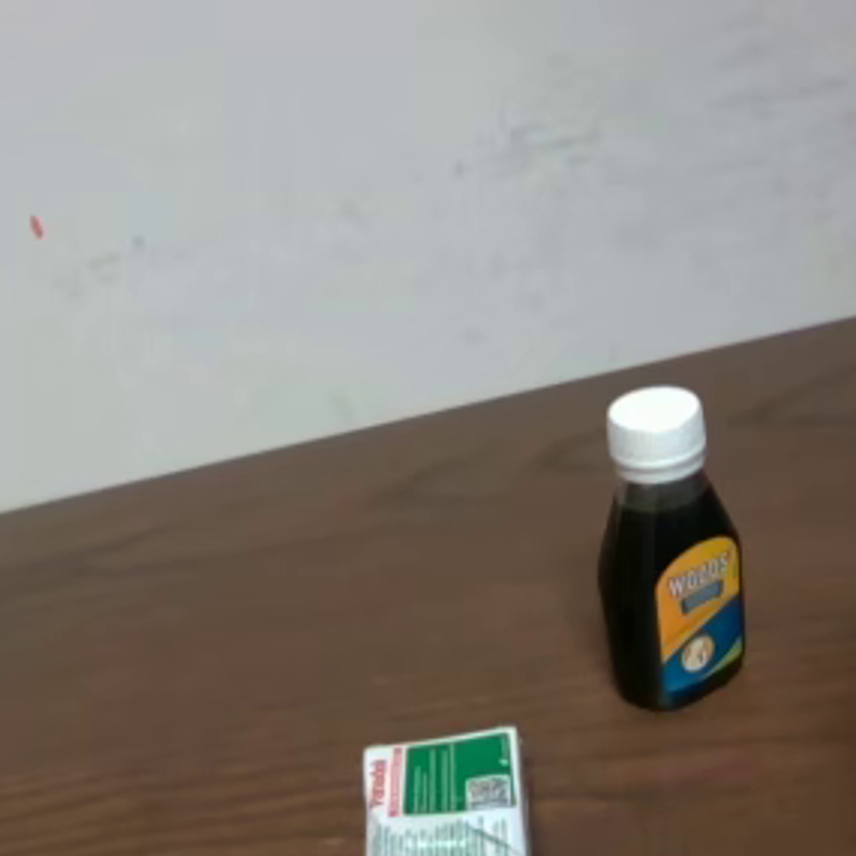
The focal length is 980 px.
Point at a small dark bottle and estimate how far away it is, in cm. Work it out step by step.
Position in the image: (671, 542)
Edge pixels: (603, 552), (741, 544)
Apparent size = √((741 − 603)² + (552 − 544)²) = 138 px
True size ≈ 4.5 cm
Distance = focal length × true size / apparent size = 980 × 4.5 / 138 = 32.0 cm
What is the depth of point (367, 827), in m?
0.291
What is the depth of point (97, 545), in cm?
57.0
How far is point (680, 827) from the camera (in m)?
0.305
